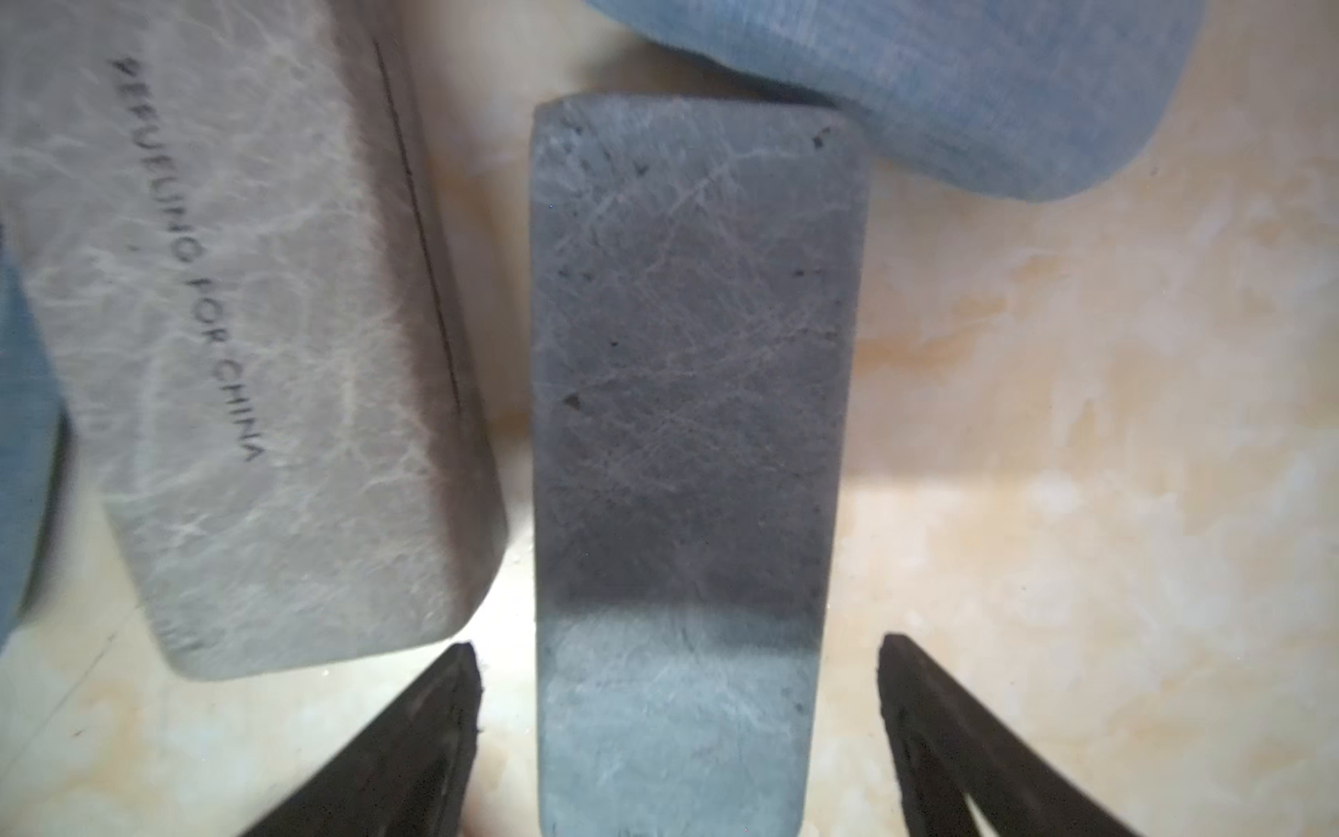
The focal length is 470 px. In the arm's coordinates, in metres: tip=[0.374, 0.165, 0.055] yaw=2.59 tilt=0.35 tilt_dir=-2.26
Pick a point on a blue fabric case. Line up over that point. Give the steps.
Blue fabric case: at (941, 72)
Going straight down, the gripper lands at: (671, 653)
Offset right in the picture ≈ 0.052 m
Offset up in the picture ≈ 0.113 m
Picture right, in the arm's axes = (cos(yaw), sin(yaw)) = (cos(2.59), sin(2.59)) = (-0.852, 0.524)
Picture up, in the arm's axes = (-sin(yaw), cos(yaw)) = (-0.524, -0.852)
Move = offset right × picture right + offset up × picture up = 0.052 × (-0.852, 0.524) + 0.113 × (-0.524, -0.852) = (-0.104, -0.069) m
New position = tip + move = (0.374, 0.165) + (-0.104, -0.069) = (0.270, 0.096) m
Length of the move = √((-0.104)² + (-0.069)²) = 0.125 m
Lined up before moving (within 0.02 m)? 0.125 ≥ 0.02, so no
